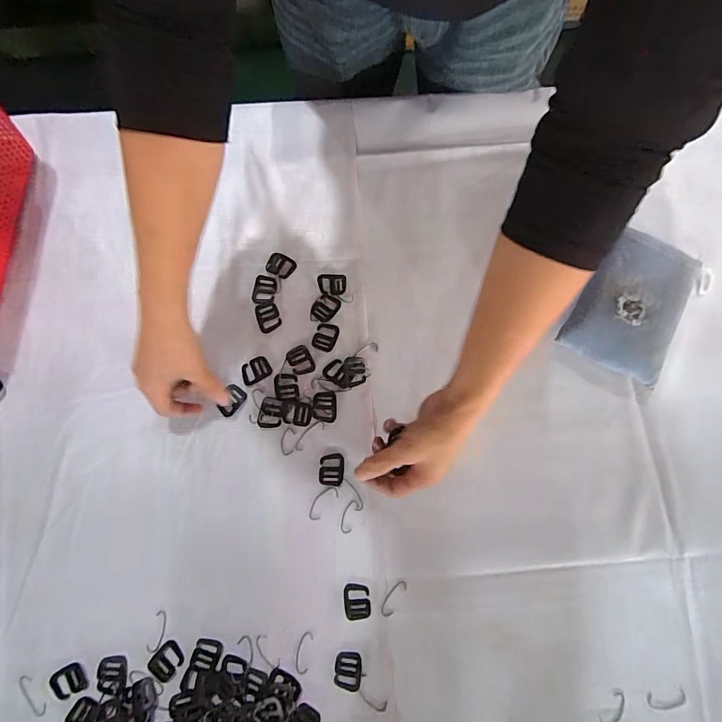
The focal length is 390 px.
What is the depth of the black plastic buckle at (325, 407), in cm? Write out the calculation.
Endpoints: (326, 391), (326, 423)
Physical size ~ 3.5 cm
Size in the image = 423 - 391 = 32 px
Distance from the camera = focal length * physical size / size in the image = 390 * 3.5 / 32 = 42.7 cm
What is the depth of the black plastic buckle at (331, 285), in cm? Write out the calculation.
Endpoints: (317, 285), (346, 285)
Physical size ~ 3.4 cm
Size in the image = 346 - 317 = 29 px
Distance from the camera = focal length * physical size / size in the image = 390 * 3.4 / 29 = 45.7 cm
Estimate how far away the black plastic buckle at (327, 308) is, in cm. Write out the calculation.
Endpoints: (311, 307), (340, 307)
Physical size ~ 3.4 cm
Size in the image = 340 - 311 = 29 px
Distance from the camera = focal length * physical size / size in the image = 390 * 3.4 / 29 = 45.7 cm
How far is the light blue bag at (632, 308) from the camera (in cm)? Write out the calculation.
Endpoints: (668, 244), (602, 365)
Physical size ~ 15.7 cm
Size in the image = sqrt((668 - 602)**2 + (365 - 244)**2) = 138 px
Distance from the camera = focal length * physical size / size in the image = 390 * 15.7 / 138 = 44.4 cm
